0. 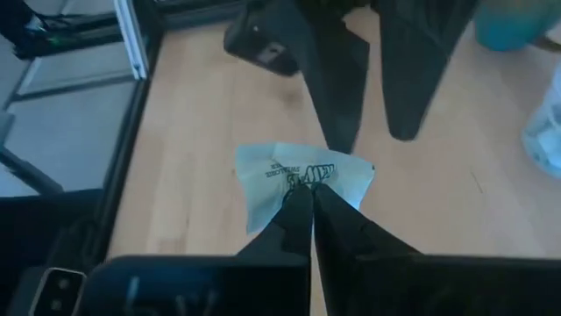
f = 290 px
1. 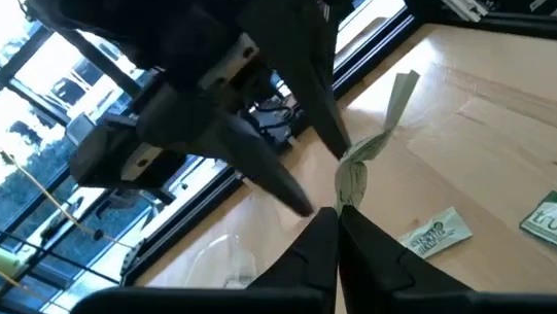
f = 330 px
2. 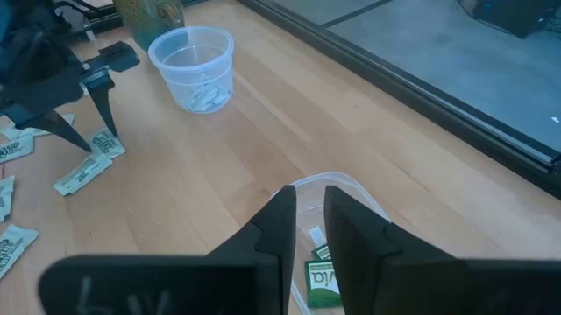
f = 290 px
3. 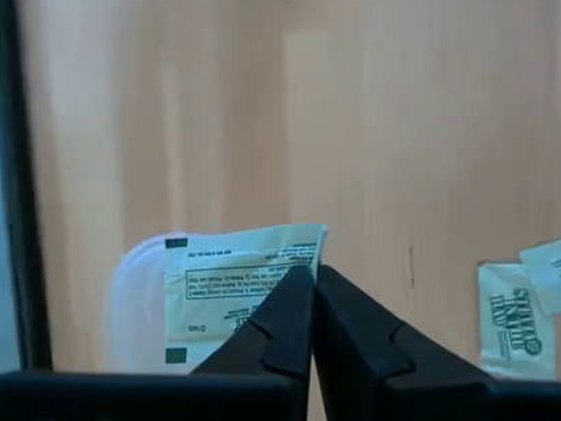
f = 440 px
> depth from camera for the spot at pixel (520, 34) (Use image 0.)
I'd estimate 32.4 centimetres.
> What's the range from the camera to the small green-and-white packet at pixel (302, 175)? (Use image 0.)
It's 11.7 centimetres away.
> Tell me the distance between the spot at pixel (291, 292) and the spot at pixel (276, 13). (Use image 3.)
~23.6 centimetres
